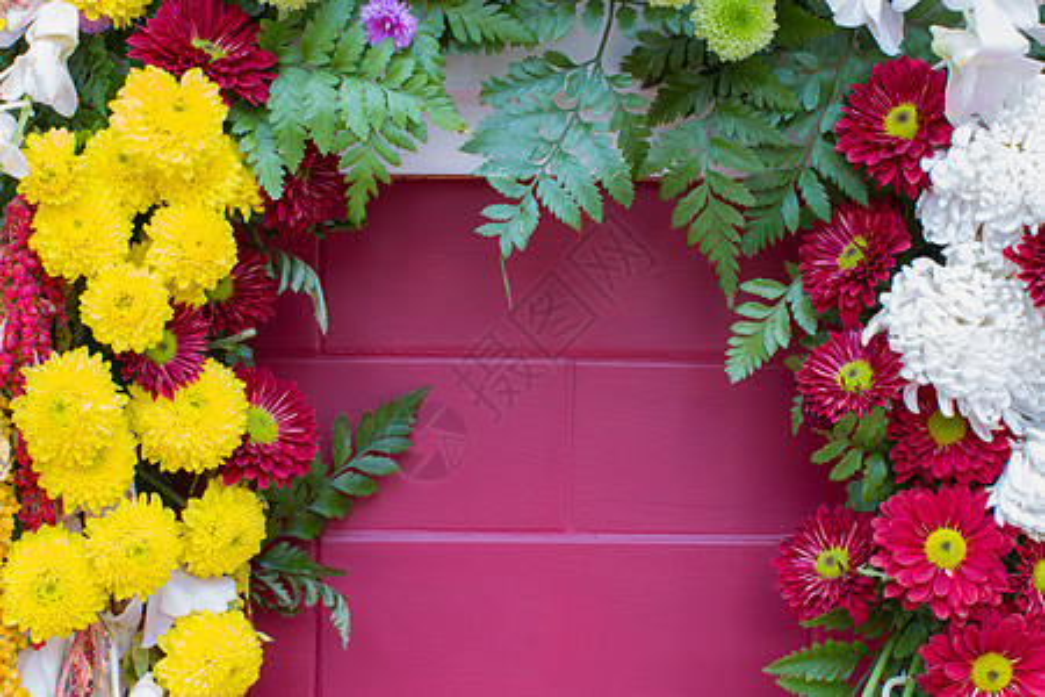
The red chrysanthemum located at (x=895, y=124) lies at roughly 77.9 centimeters from the camera.
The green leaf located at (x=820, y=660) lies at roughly 82.6 centimeters from the camera.
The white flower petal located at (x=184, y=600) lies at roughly 79.7 centimeters from the camera.
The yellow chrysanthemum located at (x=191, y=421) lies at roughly 77.9 centimeters from the camera.
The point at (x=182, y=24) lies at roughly 78.1 centimeters from the camera.
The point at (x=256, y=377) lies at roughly 82.5 centimeters from the camera.
